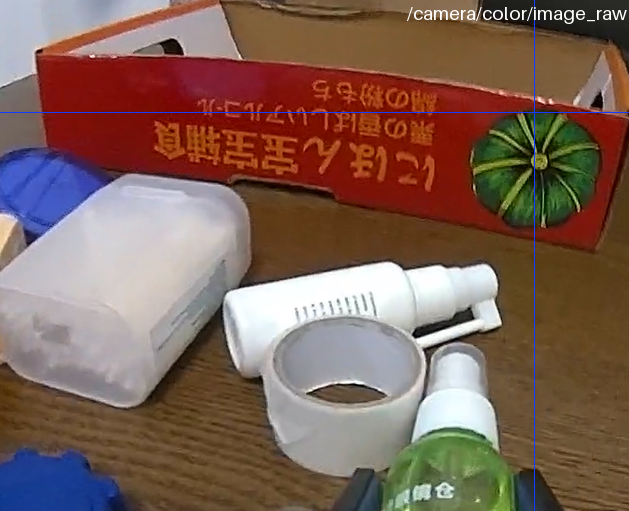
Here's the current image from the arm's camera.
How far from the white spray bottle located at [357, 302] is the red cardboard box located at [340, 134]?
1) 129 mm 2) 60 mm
1
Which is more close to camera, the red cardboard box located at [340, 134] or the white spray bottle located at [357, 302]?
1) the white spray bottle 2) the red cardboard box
1
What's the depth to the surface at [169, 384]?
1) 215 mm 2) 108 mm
1
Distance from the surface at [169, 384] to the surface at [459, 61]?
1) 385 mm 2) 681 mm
1
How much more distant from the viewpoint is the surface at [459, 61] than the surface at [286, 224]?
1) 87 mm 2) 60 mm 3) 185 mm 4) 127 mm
3
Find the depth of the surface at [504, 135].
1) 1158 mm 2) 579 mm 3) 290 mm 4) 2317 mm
3
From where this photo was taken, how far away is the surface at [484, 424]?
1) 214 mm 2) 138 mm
2
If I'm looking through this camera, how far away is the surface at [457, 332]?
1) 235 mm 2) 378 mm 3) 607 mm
1
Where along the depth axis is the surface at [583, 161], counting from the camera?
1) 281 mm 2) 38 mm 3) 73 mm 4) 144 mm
1
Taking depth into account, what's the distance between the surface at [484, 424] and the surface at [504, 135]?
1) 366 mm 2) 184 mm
2
